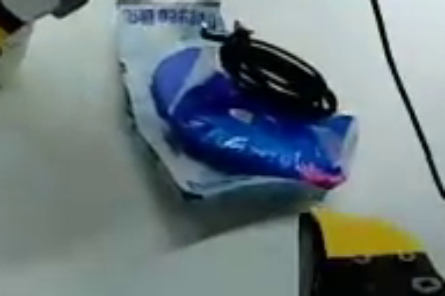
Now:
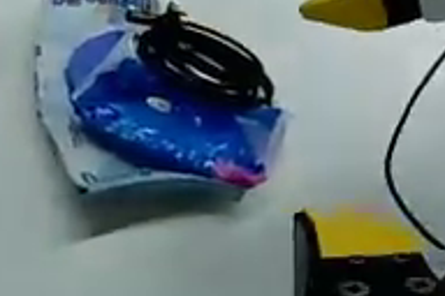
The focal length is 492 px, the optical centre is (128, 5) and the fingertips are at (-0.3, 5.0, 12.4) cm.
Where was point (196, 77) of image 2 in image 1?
[272, 89]
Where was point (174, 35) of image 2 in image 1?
[242, 52]
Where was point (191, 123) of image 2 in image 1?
[272, 132]
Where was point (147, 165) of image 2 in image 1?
[241, 171]
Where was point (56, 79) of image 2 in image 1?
[144, 94]
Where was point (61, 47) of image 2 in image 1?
[144, 64]
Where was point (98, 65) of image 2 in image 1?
[187, 80]
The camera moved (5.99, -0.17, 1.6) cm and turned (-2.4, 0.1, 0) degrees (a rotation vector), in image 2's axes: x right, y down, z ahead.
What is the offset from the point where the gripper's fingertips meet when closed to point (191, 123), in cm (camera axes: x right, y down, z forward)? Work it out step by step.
In image 1: (272, 132)
Lens distortion: too large to triangulate
Depth ~ 31.8 cm
Right of the camera ~ 4.1 cm
Down from the camera ~ 7.8 cm
Offset = (right, down, depth) - fingertips = (4.1, 7.8, 31.8) - (-0.3, 5.0, 12.4) = (4.4, 2.8, 19.4) cm
Between the fingers? no
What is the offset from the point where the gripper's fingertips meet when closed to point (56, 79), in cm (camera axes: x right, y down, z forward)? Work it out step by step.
In image 1: (144, 94)
Lens distortion: small
Corrected for the turn = (144, 94) rotated by (2.4, -0.1, 0) degrees = (143, 73)
Disparity in x = 143 - 56 = 87 px
Pixels from centre = 143 - 128 = 15 px
Depth = (focal length * move right - pixels from centre * move ahead) / disparity = (492 * 5.99 - 15 * 1.6) / 87 = (2947.08 - 24) / 87 = 2923.08 / 87 = 33.6 cm
Right of the camera = (x - centre x) * depth / focal length = (56 - 128) * 33.6 / 492 = -4.9 cm
Down from the camera = (y - centre y) * depth / focal length = (79 - 5) * 33.6 / 492 = 5.1 cm
Offset = (right, down, depth) - fingertips = (-4.9, 5.1, 33.6) - (-0.3, 5.0, 12.4) = (-4.6, 0.1, 21.2) cm
Between the fingers? no
